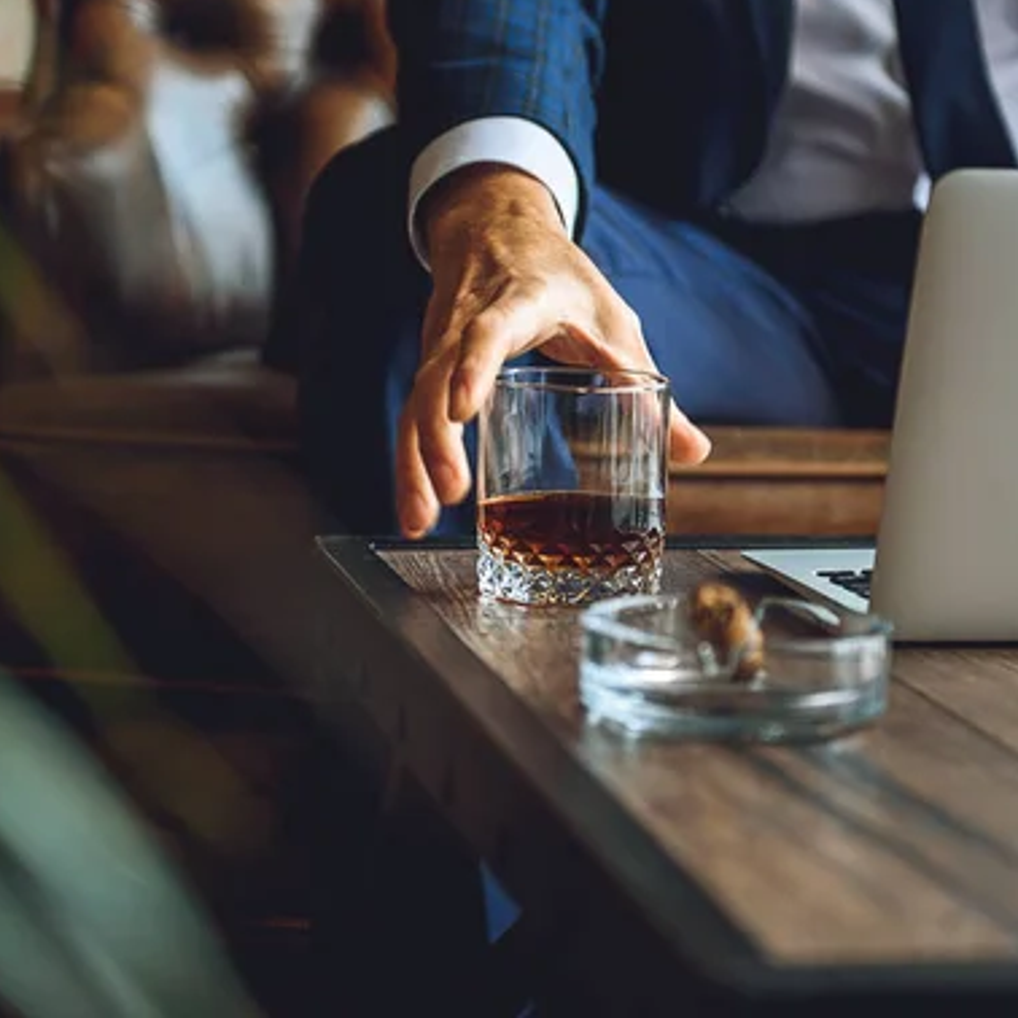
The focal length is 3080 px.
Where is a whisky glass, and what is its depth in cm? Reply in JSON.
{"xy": [572, 486], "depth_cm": 131.5}
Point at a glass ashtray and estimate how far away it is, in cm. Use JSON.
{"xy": [725, 690], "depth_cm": 112.2}
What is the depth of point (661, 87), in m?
2.00
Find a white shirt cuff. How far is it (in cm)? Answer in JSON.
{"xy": [494, 149], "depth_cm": 167.4}
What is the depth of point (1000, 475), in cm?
122.7
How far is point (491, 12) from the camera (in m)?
1.77
